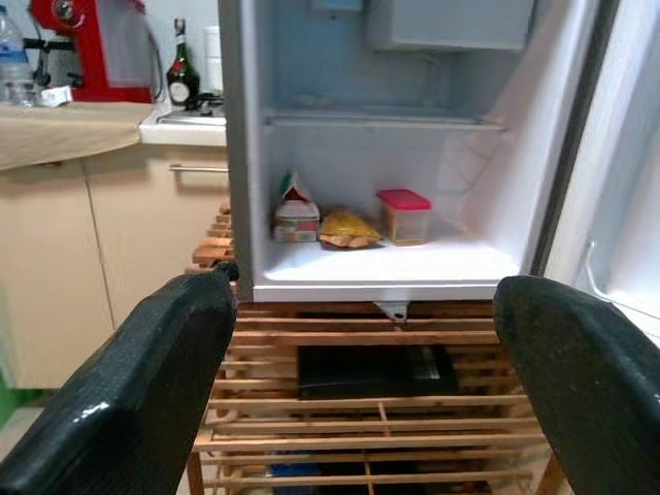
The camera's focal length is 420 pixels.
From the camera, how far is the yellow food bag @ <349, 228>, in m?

Close to 0.638 meters.

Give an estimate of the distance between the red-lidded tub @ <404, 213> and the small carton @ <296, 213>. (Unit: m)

Straight line: 0.168 meters.

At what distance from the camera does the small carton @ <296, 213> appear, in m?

I'd estimate 0.631 meters.

